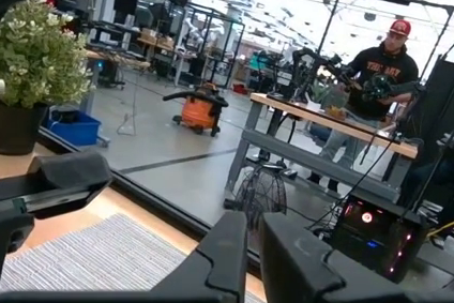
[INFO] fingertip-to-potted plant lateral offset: Left: 24.3 centimetres.
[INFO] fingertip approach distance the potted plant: 35.2 centimetres.
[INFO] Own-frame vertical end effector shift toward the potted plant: Up.
